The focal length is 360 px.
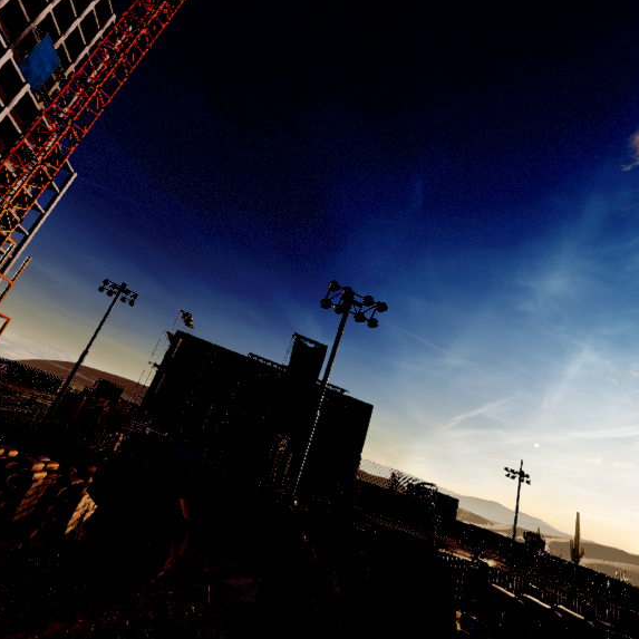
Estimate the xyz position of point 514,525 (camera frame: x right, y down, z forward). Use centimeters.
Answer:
(2151, 2283, 4028)

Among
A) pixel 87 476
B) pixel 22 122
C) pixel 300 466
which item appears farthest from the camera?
pixel 22 122

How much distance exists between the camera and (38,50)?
4187cm

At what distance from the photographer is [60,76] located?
48031mm

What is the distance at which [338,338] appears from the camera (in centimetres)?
1589

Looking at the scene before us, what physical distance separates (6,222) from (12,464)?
175ft

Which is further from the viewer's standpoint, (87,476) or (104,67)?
(104,67)

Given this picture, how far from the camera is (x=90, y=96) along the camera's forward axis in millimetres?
33990

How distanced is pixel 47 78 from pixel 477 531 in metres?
85.0

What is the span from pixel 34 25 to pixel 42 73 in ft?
16.2

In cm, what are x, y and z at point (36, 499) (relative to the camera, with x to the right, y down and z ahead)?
(-826, 524, 1018)

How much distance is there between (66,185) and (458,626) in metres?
67.4

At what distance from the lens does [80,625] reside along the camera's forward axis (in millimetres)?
6578

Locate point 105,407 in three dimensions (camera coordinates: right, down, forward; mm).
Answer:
(-19866, 8191, 32524)

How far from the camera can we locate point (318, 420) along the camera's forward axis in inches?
1524

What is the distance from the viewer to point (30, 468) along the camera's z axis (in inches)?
380

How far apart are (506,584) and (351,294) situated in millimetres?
39322

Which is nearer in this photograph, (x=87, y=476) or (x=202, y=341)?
(x=87, y=476)

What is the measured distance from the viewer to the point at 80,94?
118 ft

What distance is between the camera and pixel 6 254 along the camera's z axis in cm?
4171

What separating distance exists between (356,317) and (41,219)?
5688cm

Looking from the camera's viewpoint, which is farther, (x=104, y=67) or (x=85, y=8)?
(x=85, y=8)

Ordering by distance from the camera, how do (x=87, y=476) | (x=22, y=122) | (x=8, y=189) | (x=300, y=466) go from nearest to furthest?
(x=87, y=476) → (x=300, y=466) → (x=8, y=189) → (x=22, y=122)
